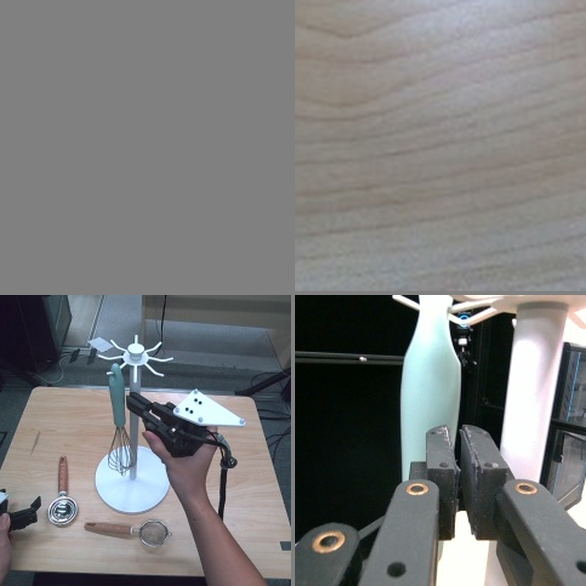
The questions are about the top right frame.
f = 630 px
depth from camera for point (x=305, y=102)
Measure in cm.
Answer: 15.2 centimetres
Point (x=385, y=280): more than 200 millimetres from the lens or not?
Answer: no
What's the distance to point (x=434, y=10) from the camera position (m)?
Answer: 0.175 metres
